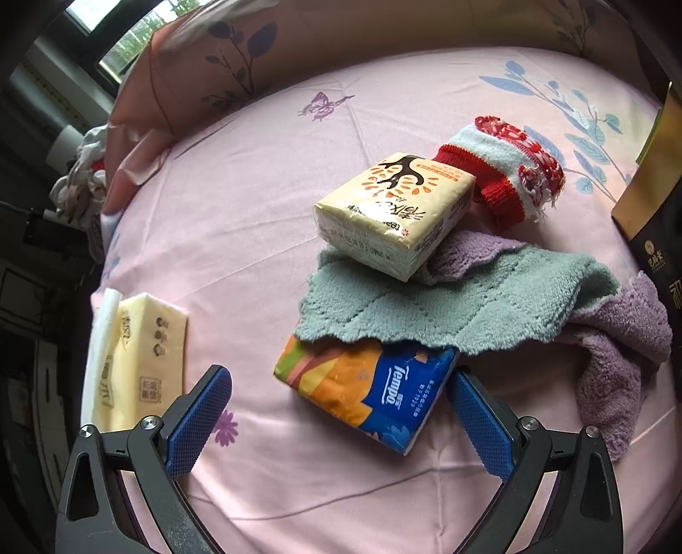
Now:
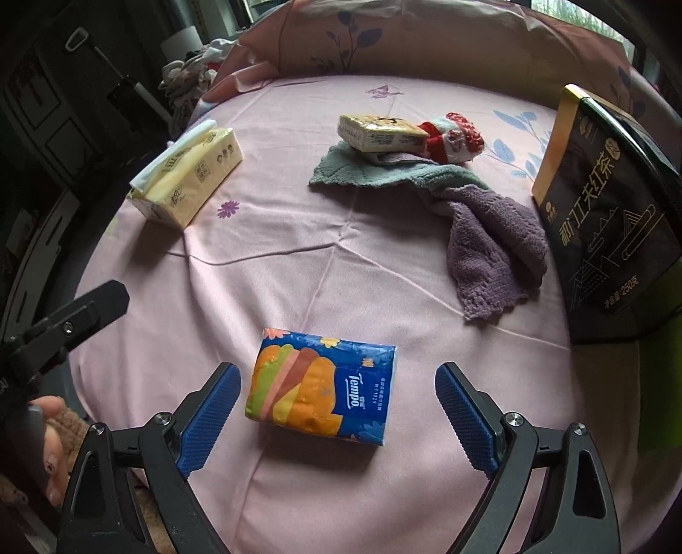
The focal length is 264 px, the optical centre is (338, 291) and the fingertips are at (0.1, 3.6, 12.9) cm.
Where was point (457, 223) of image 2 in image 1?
[599, 372]
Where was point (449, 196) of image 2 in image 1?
[579, 322]
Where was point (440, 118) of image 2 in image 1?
[468, 133]
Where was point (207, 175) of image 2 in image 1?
[160, 386]
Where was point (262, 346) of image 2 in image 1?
out of view
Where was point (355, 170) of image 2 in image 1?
[407, 308]
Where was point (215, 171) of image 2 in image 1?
[165, 372]
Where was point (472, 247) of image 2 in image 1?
[612, 390]
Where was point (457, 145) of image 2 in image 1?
[538, 194]
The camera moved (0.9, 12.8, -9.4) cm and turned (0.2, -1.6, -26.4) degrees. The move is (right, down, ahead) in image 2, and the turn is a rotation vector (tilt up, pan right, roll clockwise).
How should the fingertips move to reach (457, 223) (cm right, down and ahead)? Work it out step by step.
Same point in image 1: (599, 372)
Lens distortion: too large to triangulate
Depth by eye ≈ 15.7 cm
Right of the camera ≈ 7.8 cm
Down from the camera ≈ -4.5 cm
From the fingertips = (right, down, depth) - fingertips = (7.8, -4.5, 15.7) - (0.1, 3.6, 12.9) = (7.7, -8.1, 2.8) cm
Would closing now pinch that exact spot? no
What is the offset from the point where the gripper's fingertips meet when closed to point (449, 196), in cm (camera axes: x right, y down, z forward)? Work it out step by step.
Same point in image 1: (579, 322)
Lens distortion: too large to triangulate
Depth by eye ≈ 17.1 cm
Right of the camera ≈ 8.0 cm
Down from the camera ≈ -7.0 cm
From the fingertips = (right, down, depth) - fingertips = (8.0, -7.0, 17.1) - (0.1, 3.6, 12.9) = (7.9, -10.6, 4.2) cm
Would closing now pinch that exact spot? no
